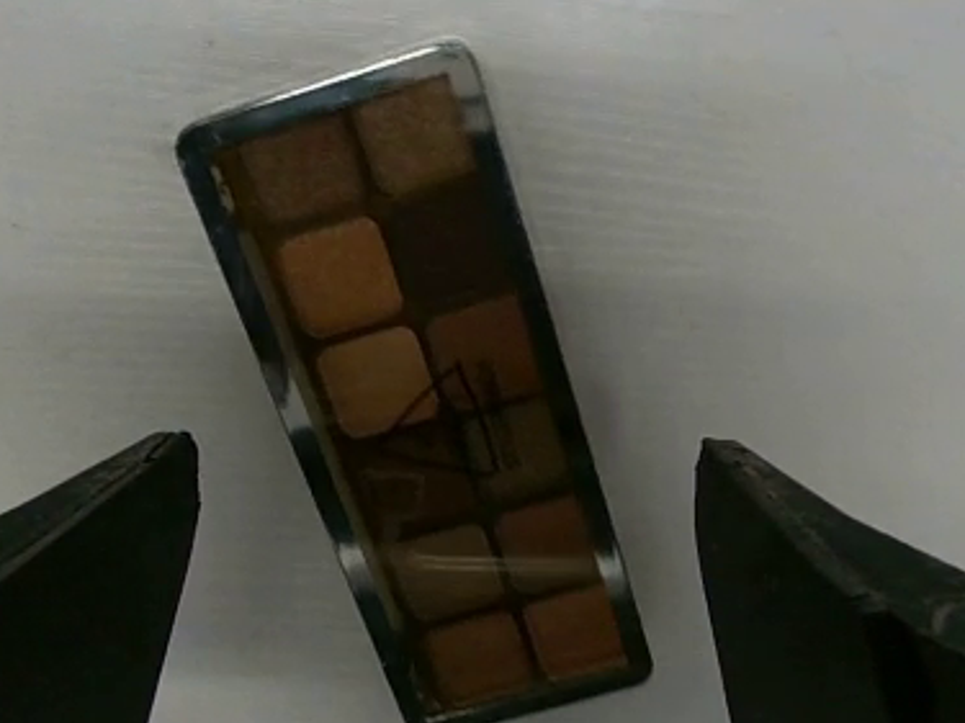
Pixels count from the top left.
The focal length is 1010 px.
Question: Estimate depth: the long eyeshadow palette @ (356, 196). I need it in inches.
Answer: 6.9

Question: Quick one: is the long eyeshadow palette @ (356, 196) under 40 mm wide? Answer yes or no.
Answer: no

